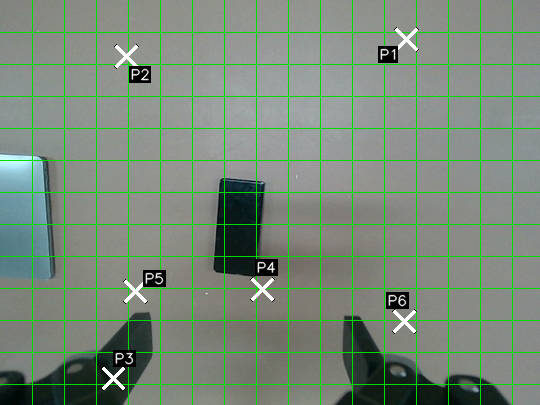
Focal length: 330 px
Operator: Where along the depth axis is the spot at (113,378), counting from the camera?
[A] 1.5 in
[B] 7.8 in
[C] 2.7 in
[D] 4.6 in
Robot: D
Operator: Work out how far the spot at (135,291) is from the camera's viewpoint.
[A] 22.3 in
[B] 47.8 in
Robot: A
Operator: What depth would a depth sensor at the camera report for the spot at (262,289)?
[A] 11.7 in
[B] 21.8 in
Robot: B
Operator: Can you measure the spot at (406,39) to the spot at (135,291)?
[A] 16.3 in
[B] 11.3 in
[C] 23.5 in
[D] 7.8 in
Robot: C
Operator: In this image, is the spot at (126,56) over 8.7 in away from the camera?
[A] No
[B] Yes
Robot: B
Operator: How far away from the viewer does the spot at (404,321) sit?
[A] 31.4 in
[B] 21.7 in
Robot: B
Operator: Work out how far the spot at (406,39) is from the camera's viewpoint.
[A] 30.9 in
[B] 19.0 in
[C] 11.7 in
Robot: B
